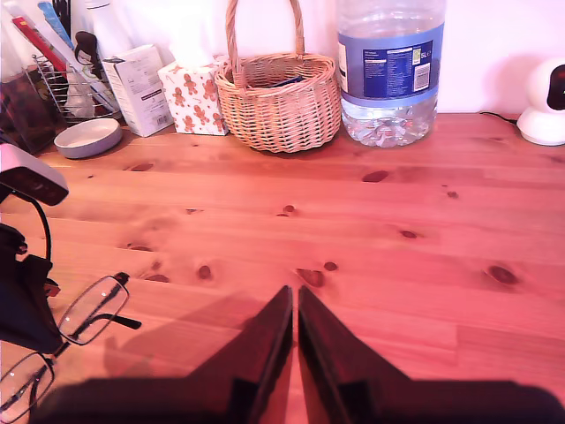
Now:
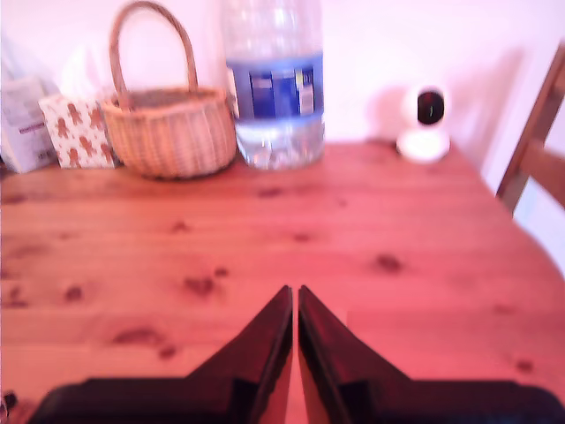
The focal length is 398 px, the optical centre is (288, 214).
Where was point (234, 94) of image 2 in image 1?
[344, 70]
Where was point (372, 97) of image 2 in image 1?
[495, 66]
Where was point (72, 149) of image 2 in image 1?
[187, 117]
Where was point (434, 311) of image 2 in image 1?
[549, 337]
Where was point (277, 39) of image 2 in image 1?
[396, 14]
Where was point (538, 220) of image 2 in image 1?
out of view
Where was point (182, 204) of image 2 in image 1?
[289, 183]
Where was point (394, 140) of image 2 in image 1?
[514, 116]
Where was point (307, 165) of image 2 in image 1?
[415, 142]
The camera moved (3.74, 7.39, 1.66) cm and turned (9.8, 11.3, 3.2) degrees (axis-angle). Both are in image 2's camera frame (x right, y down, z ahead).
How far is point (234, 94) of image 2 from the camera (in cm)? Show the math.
Match in image 1: (344, 70)
Lens distortion: small
Corrected for the turn = (344, 70) rotated by (-9.8, -11.3, -3.2) degrees = (258, 143)
Disparity in y = 143 − 94 = 49 px
Pixels from centre = 143 − 214 = -71 px
Depth = (focal length × move down − pixels from centre × move ahead) ÷ disparity = (398 × 7.39 − (-71) × 1.66) ÷ 49 = (2941.22 − (-117.86)) ÷ 49 = 3059.08 ÷ 49 = 62.4 cm
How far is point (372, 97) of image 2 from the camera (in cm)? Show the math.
Match in image 1: (495, 66)
Lens distortion: small
Corrected for the turn = (495, 66) rotated by (-9.8, -11.3, -3.2) degrees = (391, 140)
Disparity in y = 140 − 97 = 43 px
Pixels from centre = 140 − 214 = -74 px
Depth = (focal length × move down − pixels from centre × move ahead) ÷ disparity = (398 × 7.39 − (-74) × 1.66) ÷ 43 = (2941.22 − (-122.84)) ÷ 43 = 3064.06 ÷ 43 = 71.3 cm
